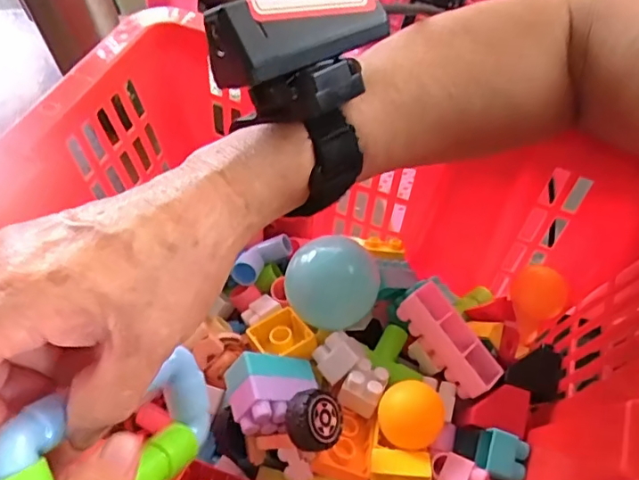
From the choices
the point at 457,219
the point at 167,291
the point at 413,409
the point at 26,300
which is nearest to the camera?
the point at 26,300

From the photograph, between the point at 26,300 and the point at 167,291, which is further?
the point at 167,291

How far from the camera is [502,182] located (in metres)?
0.338

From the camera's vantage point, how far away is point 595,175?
0.306 meters

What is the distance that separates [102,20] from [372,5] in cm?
32.9

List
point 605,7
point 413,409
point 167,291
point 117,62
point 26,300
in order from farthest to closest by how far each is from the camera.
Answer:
point 117,62 > point 413,409 > point 605,7 > point 167,291 > point 26,300

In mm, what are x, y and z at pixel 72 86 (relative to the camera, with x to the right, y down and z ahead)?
(-137, -86, 314)

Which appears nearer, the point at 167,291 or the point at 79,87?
the point at 167,291

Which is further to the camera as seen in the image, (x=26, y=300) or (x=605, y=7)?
(x=605, y=7)

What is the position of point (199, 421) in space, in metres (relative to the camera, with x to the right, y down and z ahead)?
(-0.055, 0.084, 0.257)

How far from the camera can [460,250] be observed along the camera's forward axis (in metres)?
0.390

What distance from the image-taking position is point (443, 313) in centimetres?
34.0

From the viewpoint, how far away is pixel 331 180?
235 mm

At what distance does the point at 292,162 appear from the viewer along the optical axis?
0.220 metres

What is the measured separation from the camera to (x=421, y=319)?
332 mm

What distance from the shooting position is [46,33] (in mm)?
456

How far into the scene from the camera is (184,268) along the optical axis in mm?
200

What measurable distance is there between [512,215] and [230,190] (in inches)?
8.42

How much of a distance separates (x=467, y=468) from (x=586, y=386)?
0.079 meters

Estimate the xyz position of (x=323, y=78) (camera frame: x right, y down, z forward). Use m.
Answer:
(0.002, -0.062, 0.213)

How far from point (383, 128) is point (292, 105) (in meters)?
0.046

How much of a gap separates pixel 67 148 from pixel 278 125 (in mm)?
147

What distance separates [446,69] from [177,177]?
131 millimetres
